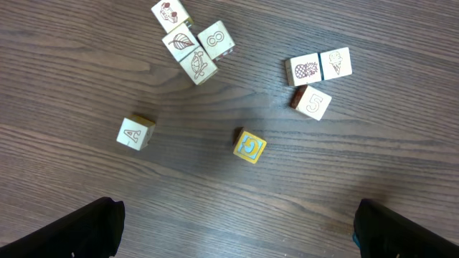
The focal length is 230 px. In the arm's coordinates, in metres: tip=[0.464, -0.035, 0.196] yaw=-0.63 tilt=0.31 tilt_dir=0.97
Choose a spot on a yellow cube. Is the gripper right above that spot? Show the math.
Yellow cube: pixel (251, 144)
Where the gripper would land: (231, 132)
Gap right in the image ≈ 0.023 m
Gap up in the image ≈ -0.008 m
Image right, in the arm's axes = (cos(yaw), sin(yaw)) = (cos(-0.63), sin(-0.63)) = (0.808, -0.589)
Image up, in the arm's axes = (-sin(yaw), cos(yaw)) = (0.589, 0.808)
Move = gap right × image right + gap up × image up = 0.023 × (0.808, -0.589) + (-0.008) × (0.589, 0.808) = (0.014, -0.020) m
Goal = tip + move = (0.464, -0.035) + (0.014, -0.020) = (0.478, -0.055) m
Distance to move = √(0.014² + (-0.020)²) = 0.024 m
Lined up (within 0.02 m)? 0.024 ≥ 0.02, so no
